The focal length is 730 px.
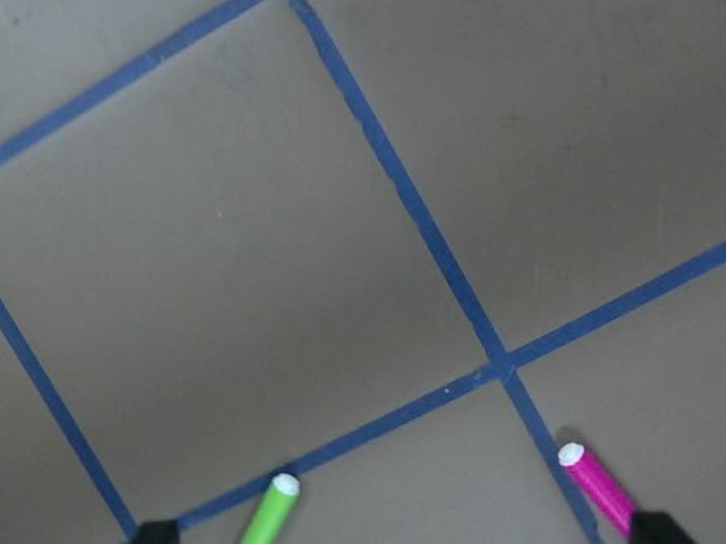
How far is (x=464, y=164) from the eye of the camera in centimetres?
38.7

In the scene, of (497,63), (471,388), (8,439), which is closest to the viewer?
(497,63)

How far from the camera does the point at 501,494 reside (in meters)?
0.411

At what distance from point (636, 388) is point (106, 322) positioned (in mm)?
297

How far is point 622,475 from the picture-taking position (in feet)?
1.323

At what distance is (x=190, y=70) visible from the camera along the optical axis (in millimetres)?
392

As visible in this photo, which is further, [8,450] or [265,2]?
[8,450]

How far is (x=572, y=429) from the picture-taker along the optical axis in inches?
15.83

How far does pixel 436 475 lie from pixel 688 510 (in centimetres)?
13.7

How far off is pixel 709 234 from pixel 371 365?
0.620 feet

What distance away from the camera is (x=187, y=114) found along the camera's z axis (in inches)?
15.58

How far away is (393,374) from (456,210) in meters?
0.097

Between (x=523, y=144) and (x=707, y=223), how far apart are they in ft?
0.335

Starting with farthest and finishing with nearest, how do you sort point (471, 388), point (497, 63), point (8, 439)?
point (8, 439) > point (471, 388) > point (497, 63)

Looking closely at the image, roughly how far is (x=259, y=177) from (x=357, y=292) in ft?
0.270

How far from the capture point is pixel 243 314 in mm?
410

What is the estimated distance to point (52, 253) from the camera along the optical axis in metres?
0.415

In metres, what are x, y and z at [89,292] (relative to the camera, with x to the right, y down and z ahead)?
(-0.157, 0.012, 0.417)

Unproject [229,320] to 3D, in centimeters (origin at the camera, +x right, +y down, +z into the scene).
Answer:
(-7.5, 2.8, 41.1)

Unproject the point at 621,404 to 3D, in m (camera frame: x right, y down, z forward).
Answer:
(0.139, 0.071, 0.397)

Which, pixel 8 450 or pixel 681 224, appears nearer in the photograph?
pixel 681 224

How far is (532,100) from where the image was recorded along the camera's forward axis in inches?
14.91

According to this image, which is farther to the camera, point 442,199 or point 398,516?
point 398,516
